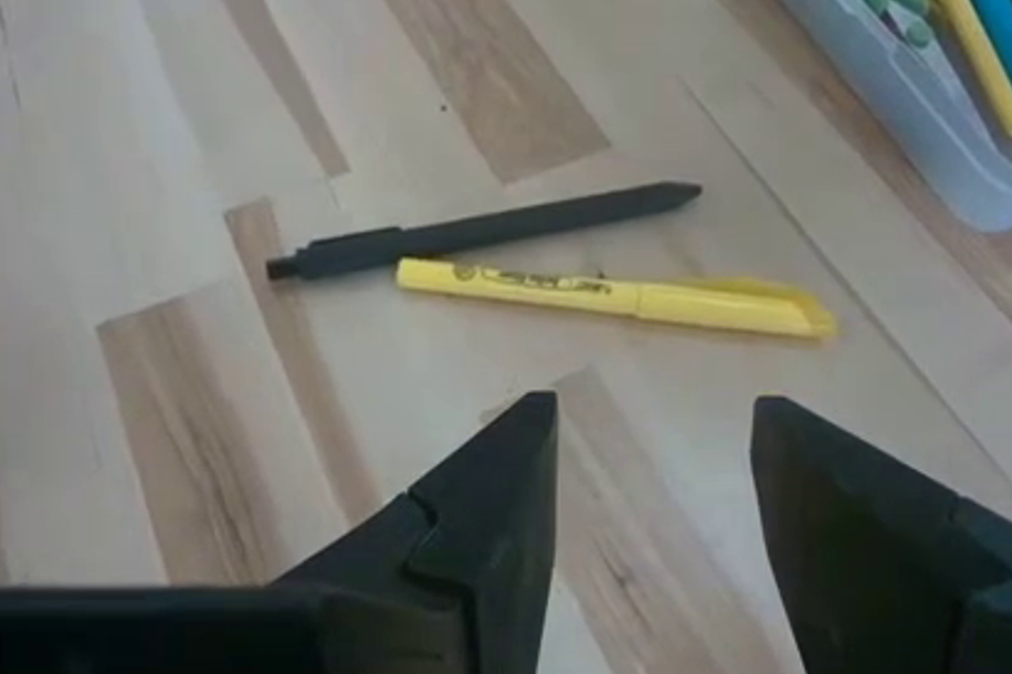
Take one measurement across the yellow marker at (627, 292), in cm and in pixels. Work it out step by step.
Physical span ≈ 13.8 cm
Endpoints: (398, 270), (830, 313)
Span in the image = √((830 − 398)² + (313 − 270)²) = 434 px
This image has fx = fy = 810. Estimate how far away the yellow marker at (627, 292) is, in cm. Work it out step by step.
Depth = focal length × physical span ÷ span in the image = 810 × 13.8 ÷ 434 = 25.8 cm
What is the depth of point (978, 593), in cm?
5.8
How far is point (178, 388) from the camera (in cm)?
22.5
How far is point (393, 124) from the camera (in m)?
0.29
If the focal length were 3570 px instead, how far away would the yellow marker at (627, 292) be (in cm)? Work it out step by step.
Depth = focal length × physical span ÷ span in the image = 3570 × 13.8 ÷ 434 = 113.5 cm
